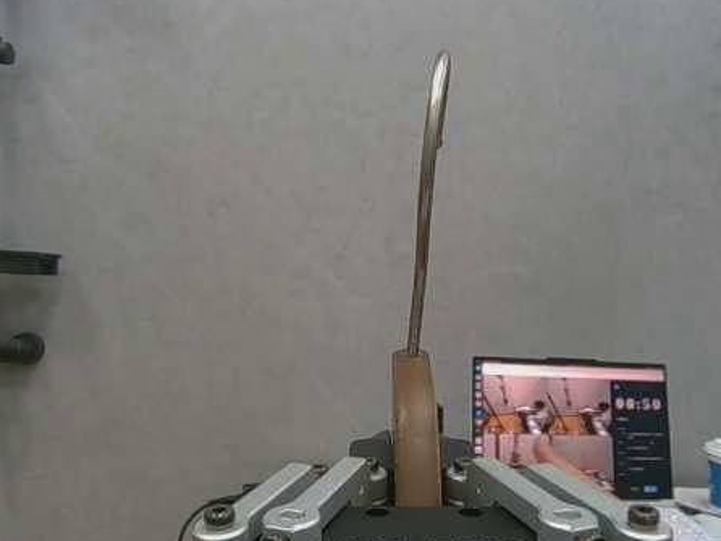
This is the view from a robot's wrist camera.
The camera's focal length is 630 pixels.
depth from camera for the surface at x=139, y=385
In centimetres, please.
~120.1 centimetres.
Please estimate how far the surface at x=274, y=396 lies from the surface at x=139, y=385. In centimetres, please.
~25.4 centimetres.
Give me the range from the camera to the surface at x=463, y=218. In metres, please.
~1.207 metres.
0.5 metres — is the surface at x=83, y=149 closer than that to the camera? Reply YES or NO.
NO.
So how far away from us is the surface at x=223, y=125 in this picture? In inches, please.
~47.2 inches.
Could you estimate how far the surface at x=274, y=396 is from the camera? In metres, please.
~1.205 metres.
